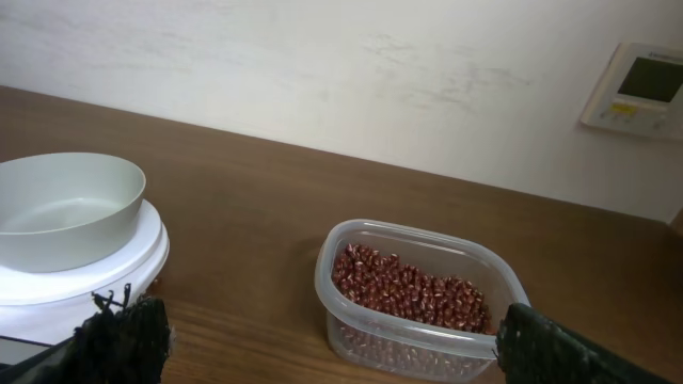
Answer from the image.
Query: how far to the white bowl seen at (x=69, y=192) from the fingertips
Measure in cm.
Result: Around 33.0 cm, I'd say.
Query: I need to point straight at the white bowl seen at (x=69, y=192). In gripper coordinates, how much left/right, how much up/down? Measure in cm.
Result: You'd move 24.7 cm to the left and 6.0 cm down.
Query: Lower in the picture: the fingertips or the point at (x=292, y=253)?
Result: The fingertips are lower in the picture.
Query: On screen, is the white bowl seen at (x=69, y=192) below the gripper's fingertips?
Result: No.
